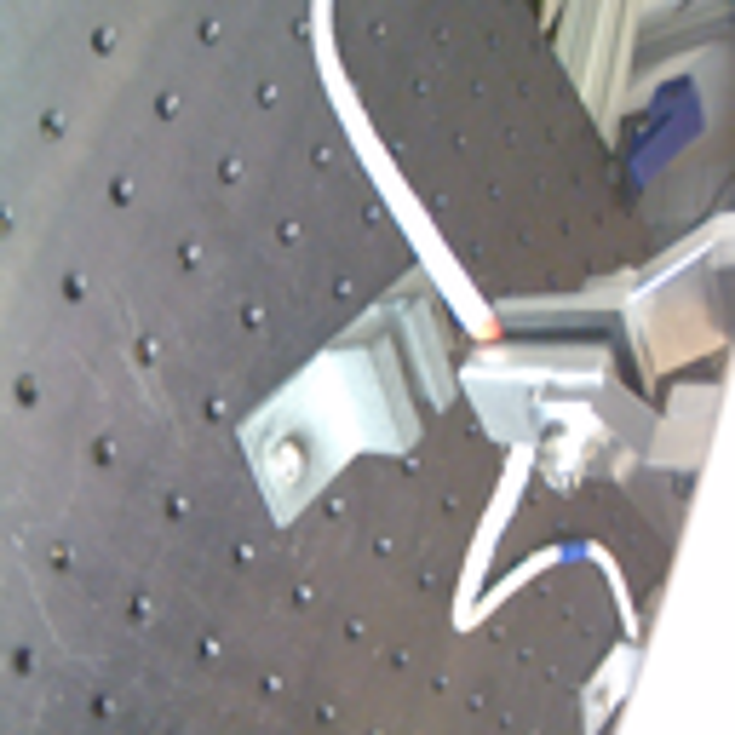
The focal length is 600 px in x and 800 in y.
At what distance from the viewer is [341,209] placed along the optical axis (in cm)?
20.7

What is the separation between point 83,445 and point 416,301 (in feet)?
0.348

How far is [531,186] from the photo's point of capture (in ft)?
0.894

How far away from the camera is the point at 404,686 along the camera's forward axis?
8.65 inches

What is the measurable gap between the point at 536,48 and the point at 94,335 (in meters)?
0.235

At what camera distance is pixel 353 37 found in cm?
21.1

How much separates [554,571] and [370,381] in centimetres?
15.0

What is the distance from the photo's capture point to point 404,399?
185mm

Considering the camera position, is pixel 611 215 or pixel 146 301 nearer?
pixel 146 301

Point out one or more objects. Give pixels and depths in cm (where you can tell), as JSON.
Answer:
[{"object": "grey clip", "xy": [341, 416], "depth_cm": 20.2}, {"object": "cable", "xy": [387, 175]}]

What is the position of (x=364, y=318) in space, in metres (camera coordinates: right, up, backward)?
(0.001, 0.012, -0.209)

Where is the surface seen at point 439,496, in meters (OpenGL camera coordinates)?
(0.030, -0.038, -0.232)

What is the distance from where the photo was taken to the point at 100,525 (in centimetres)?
15.5

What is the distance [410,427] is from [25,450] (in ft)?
0.372

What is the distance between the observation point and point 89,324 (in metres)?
0.155

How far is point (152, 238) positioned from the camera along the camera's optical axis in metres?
0.167

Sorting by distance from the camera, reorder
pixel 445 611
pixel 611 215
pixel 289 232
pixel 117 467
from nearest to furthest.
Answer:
pixel 117 467 → pixel 289 232 → pixel 445 611 → pixel 611 215

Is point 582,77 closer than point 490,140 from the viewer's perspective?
No
